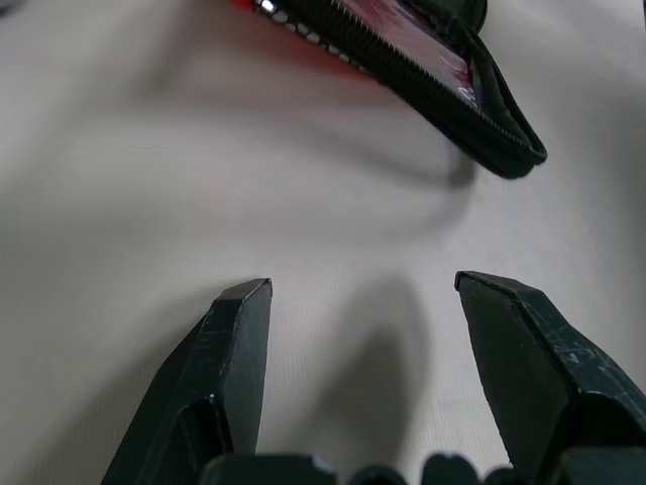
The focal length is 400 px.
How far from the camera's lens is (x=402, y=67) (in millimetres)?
107

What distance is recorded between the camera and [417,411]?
0.344 feet

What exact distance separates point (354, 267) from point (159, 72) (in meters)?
0.100

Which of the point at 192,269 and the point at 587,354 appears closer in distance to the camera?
the point at 587,354

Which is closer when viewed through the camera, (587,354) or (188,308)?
(587,354)

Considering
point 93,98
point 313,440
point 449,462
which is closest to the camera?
point 449,462

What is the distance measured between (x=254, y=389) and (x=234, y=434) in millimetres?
13

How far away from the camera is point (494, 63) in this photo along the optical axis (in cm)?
15.8

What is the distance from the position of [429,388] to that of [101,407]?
8.2 centimetres

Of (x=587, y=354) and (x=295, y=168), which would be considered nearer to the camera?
(x=587, y=354)

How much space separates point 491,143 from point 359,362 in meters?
0.074

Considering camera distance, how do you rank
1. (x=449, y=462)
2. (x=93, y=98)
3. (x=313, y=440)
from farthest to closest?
(x=93, y=98), (x=313, y=440), (x=449, y=462)

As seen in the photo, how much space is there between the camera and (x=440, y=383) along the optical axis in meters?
0.110

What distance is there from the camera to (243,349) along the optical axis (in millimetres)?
74

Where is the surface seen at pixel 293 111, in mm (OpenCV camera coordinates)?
(-11, -49, 147)

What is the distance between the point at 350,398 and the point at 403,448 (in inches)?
0.70

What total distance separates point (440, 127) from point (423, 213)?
0.035m

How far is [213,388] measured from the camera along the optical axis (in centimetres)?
6.2

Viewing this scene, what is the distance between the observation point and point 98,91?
0.438 feet

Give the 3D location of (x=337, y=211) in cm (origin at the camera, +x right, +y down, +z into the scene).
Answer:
(0.5, -1.1, 13.2)

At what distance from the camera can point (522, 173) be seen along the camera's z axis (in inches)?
4.81

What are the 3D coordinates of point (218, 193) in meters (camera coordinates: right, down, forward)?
(-0.032, -0.016, 0.124)

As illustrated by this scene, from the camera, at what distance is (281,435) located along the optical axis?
0.094 metres
